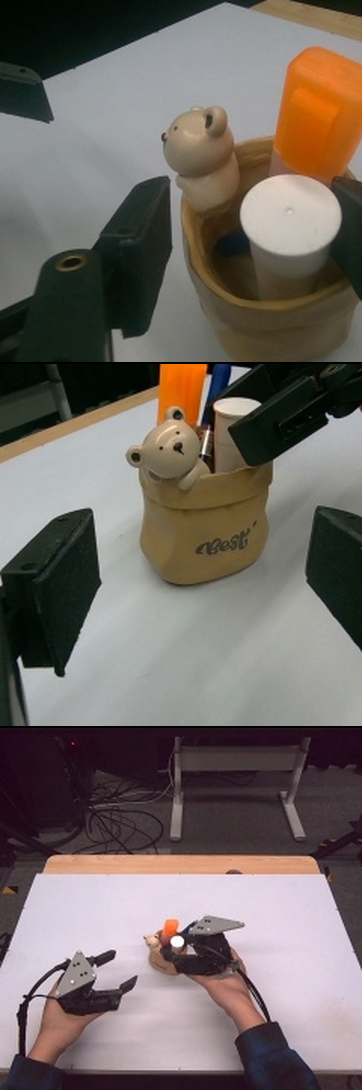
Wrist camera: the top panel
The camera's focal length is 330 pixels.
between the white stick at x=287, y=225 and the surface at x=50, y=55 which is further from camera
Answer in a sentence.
I'd go with the surface at x=50, y=55.

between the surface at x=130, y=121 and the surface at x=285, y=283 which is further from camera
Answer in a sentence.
I'd go with the surface at x=130, y=121.

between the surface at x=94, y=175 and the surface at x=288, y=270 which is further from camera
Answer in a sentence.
I'd go with the surface at x=94, y=175.

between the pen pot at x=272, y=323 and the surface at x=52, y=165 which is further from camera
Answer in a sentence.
I'd go with the surface at x=52, y=165.

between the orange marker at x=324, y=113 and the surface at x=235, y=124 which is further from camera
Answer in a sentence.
I'd go with the surface at x=235, y=124.

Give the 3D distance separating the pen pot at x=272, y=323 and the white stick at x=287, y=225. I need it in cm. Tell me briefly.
Roughly 3.0 cm in a straight line.

